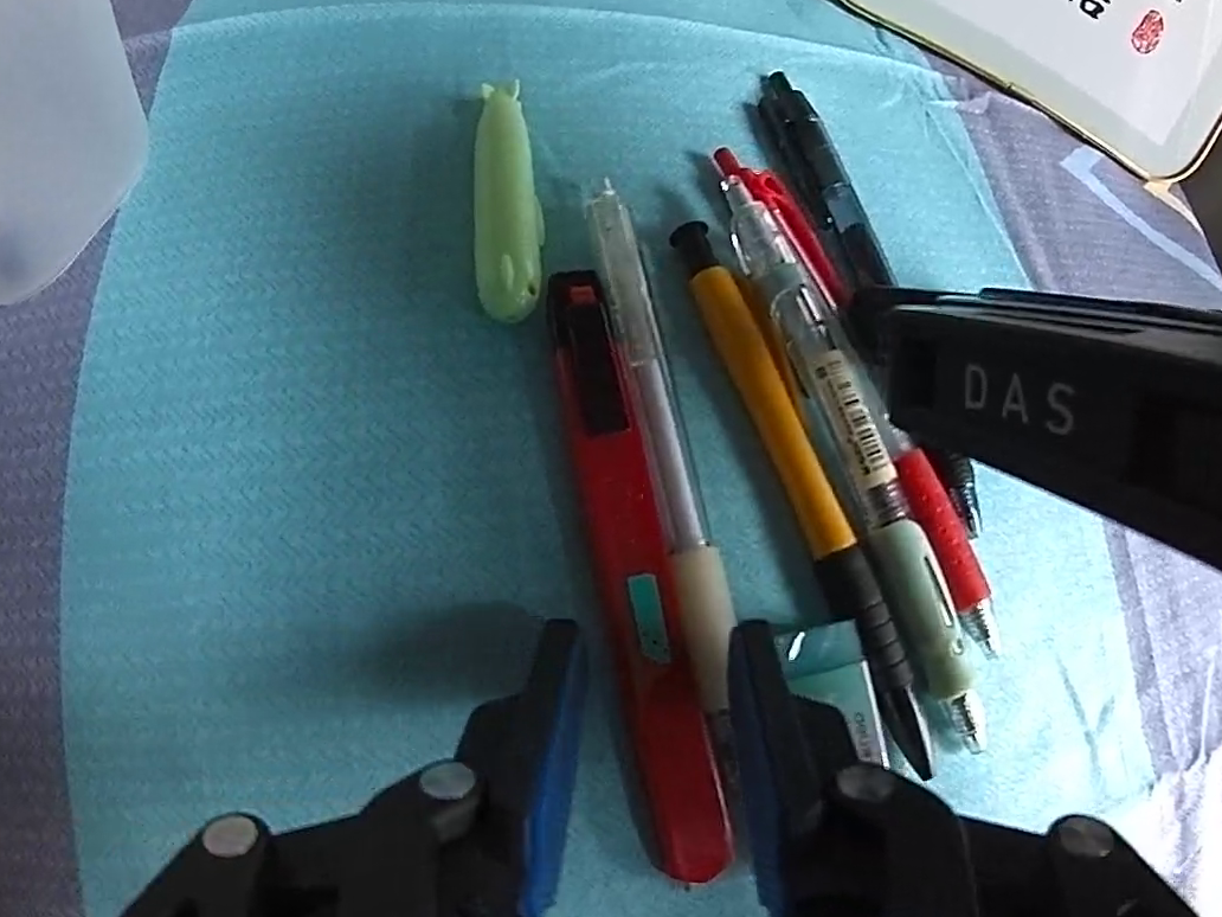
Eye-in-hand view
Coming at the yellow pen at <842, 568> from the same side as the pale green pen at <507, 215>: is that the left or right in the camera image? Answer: Left
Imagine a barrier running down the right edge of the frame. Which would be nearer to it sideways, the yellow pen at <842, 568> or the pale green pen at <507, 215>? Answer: The yellow pen
